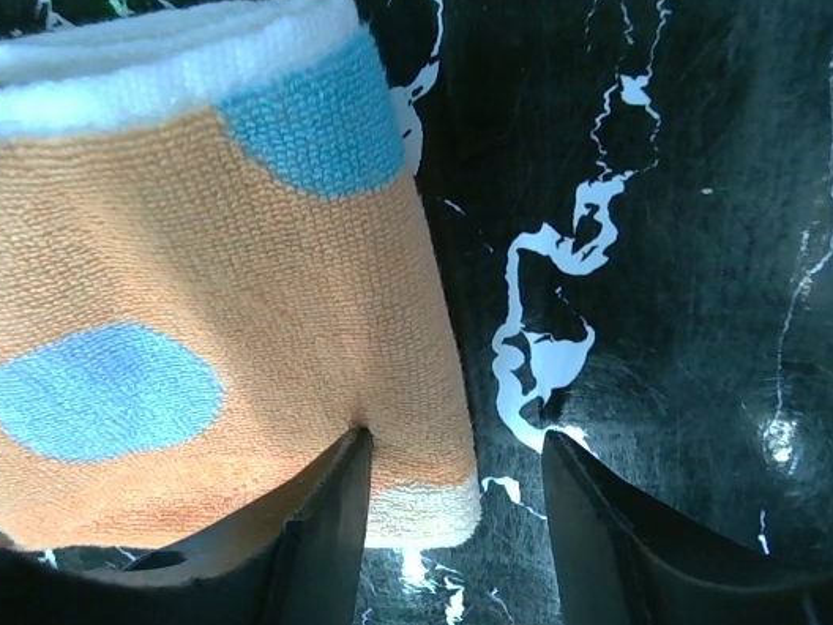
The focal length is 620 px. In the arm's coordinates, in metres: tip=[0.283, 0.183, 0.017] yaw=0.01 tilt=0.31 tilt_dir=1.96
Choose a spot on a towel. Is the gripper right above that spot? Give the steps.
Towel: at (197, 288)
Spot straight below the gripper: (454, 445)
Gap right in the picture ≈ -0.048 m
Gap up in the picture ≈ 0.046 m
Picture right, in the arm's axes = (cos(yaw), sin(yaw)) = (cos(0.01), sin(0.01)) = (1.000, 0.010)
Picture up, in the arm's axes = (-sin(yaw), cos(yaw)) = (-0.010, 1.000)
Move = gap right · picture right + gap up · picture up = -0.048 · (1.000, 0.010) + 0.046 · (-0.010, 1.000) = (-0.048, 0.046) m
New position = tip + move = (0.283, 0.183) + (-0.048, 0.046) = (0.235, 0.229) m
Distance to move = √((-0.048)² + 0.046²) = 0.066 m
Lined up (within 0.02 m)? 0.066 ≥ 0.02, so no
